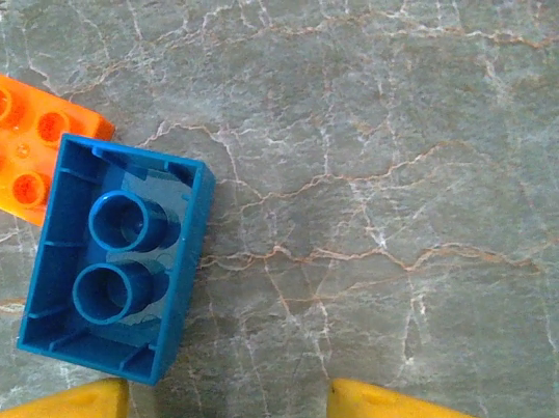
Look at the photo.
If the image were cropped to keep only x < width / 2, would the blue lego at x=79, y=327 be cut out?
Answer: no
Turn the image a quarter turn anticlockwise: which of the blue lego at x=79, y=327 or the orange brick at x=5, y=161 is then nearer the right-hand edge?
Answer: the blue lego
